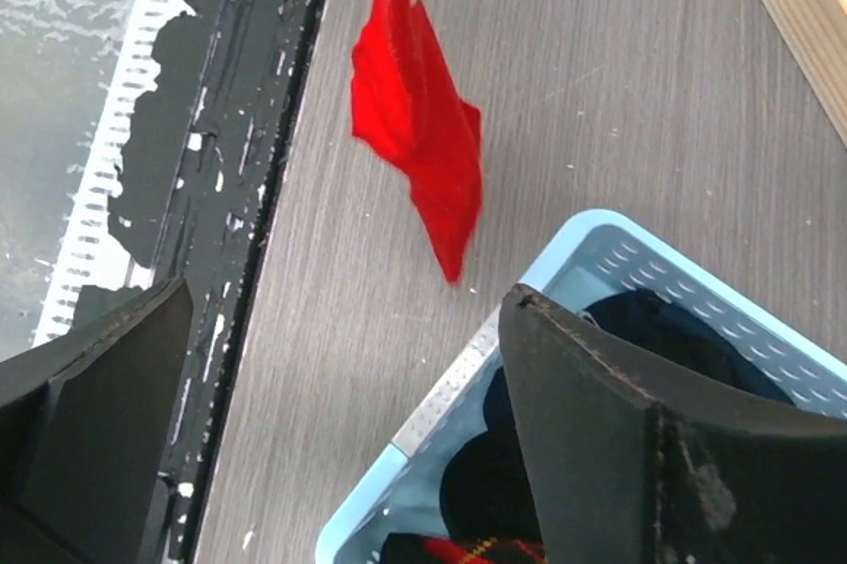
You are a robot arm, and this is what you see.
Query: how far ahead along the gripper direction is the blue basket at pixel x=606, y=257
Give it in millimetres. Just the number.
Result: 109
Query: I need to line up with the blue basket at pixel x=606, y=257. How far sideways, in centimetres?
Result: right 13.3
